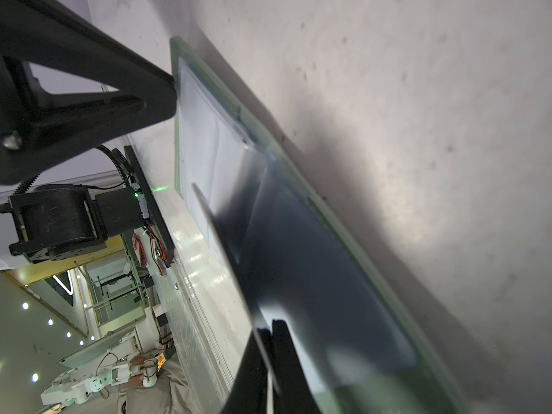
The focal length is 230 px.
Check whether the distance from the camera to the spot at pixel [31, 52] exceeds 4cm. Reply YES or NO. YES
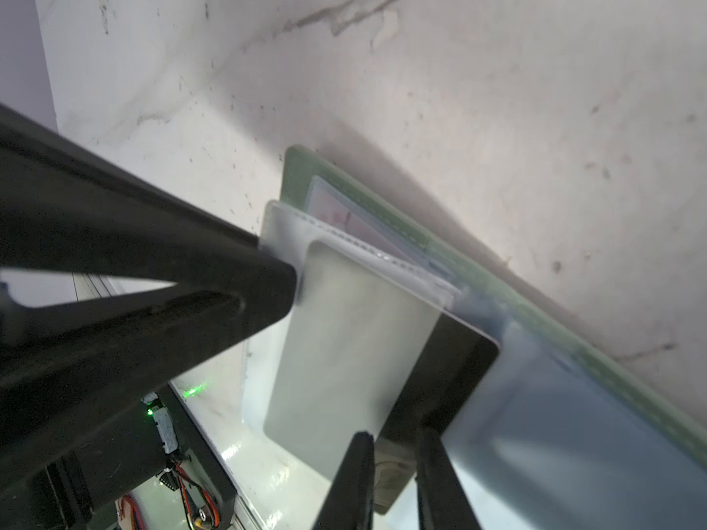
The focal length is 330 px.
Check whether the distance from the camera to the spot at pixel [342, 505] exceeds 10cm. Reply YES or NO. NO
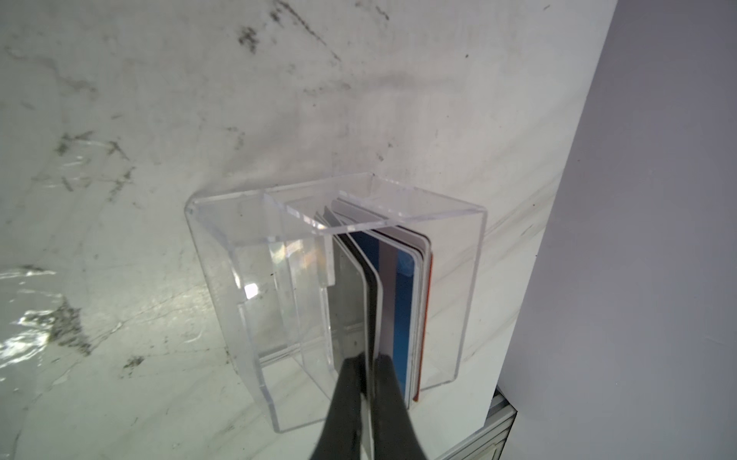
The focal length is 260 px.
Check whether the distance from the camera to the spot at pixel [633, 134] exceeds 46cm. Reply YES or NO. NO
